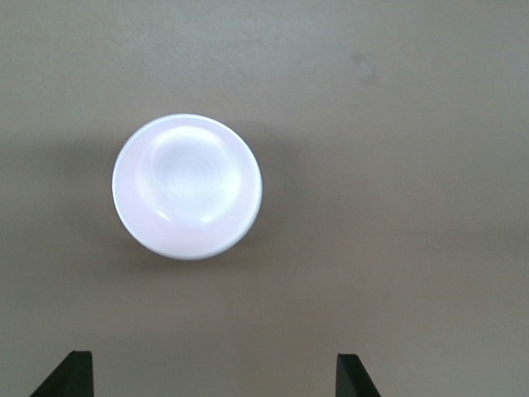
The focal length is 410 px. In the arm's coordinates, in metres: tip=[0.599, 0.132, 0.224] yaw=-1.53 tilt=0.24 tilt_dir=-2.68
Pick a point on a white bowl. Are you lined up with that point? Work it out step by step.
White bowl: at (188, 184)
Spot straight below the gripper: (206, 198)
Offset right in the picture ≈ -0.015 m
Offset up in the picture ≈ 0.015 m
Picture right, in the arm's axes = (cos(yaw), sin(yaw)) = (cos(-1.53), sin(-1.53)) = (0.041, -0.999)
Picture up, in the arm's axes = (-sin(yaw), cos(yaw)) = (0.999, 0.041)
Move = offset right · picture right + offset up · picture up = -0.015 · (0.041, -0.999) + 0.015 · (0.999, 0.041) = (0.014, 0.016) m
Target = tip + move = (0.599, 0.132) + (0.014, 0.016) = (0.613, 0.148) m
Length of the move = √(0.014² + 0.016²) = 0.021 m
Lined up (within 0.02 m)? 0.021 ≥ 0.02, so no
